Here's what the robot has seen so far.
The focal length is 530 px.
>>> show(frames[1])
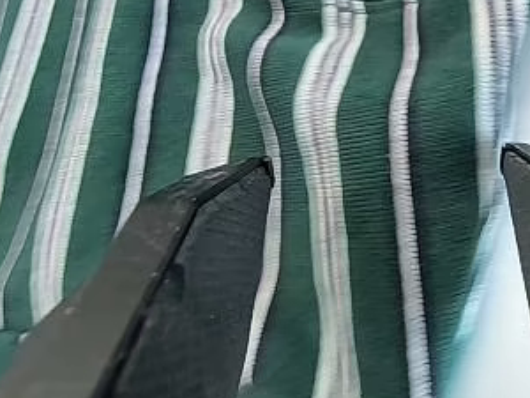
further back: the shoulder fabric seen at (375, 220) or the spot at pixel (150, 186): spot at pixel (150, 186)
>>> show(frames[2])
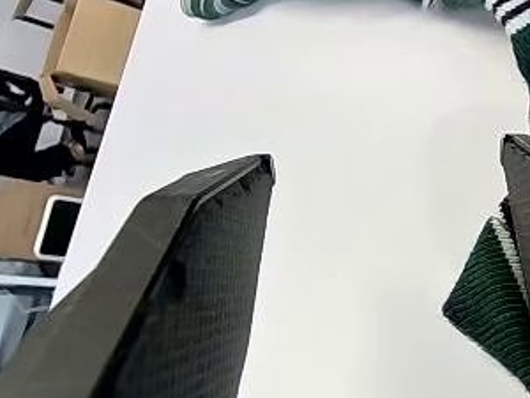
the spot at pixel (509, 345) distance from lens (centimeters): 8.5
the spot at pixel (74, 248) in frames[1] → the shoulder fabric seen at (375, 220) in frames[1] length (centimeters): 8.5
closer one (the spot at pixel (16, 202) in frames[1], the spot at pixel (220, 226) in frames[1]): spot at pixel (220, 226) in frames[1]
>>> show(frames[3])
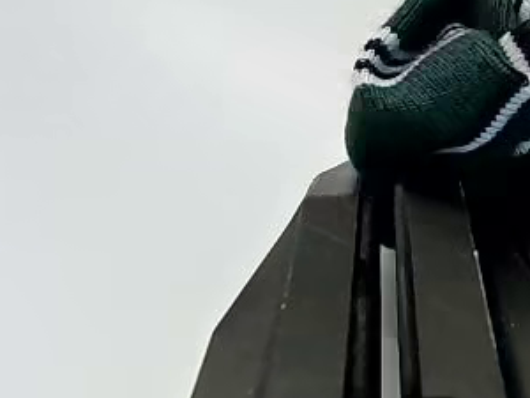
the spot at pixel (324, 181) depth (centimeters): 7.8
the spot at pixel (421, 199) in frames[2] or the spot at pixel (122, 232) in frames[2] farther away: spot at pixel (421, 199) in frames[2]
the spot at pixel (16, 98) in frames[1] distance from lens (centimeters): 18.0
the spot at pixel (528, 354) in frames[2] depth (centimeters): 8.3
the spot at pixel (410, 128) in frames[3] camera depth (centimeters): 6.9
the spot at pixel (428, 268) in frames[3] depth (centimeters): 6.1
